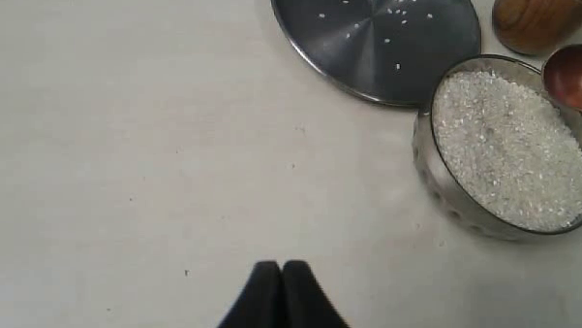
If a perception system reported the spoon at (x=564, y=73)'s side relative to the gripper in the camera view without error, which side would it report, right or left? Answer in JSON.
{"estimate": "right"}
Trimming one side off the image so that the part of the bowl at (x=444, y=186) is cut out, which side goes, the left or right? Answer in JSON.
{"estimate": "right"}
